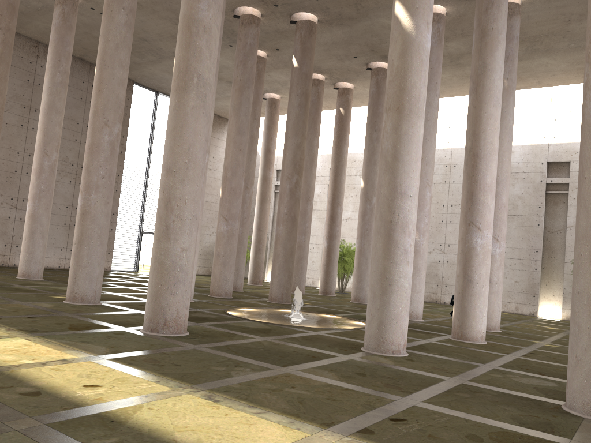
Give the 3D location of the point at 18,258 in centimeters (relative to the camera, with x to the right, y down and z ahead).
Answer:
(-1266, 170, 2341)

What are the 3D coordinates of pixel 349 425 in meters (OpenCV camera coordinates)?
(0.53, 2.02, 5.07)

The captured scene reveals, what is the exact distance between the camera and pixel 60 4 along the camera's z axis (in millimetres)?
18552

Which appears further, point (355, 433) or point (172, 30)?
point (172, 30)

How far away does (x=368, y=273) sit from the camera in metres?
21.8

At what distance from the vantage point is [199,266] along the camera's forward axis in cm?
3268

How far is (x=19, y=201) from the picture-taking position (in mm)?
23335

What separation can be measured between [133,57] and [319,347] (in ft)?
65.9

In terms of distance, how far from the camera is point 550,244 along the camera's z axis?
79.1ft

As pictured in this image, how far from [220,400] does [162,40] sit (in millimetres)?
20112

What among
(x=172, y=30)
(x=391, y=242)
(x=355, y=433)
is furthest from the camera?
(x=172, y=30)

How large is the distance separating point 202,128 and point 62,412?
6084 millimetres

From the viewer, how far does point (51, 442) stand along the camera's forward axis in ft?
12.9

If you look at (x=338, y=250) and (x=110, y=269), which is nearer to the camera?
(x=338, y=250)

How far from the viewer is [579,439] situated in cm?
535

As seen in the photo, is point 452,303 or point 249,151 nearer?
point 452,303

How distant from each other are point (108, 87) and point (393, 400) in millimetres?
10347

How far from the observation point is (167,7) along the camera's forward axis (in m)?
19.2

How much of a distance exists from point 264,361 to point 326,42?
16.3m

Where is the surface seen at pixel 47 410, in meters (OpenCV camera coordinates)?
(-2.26, 1.72, 4.66)

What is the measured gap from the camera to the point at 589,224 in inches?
257

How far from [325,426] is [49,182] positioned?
54.0 ft

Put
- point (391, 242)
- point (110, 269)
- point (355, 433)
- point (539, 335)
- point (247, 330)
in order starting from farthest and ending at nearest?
point (110, 269), point (539, 335), point (247, 330), point (391, 242), point (355, 433)
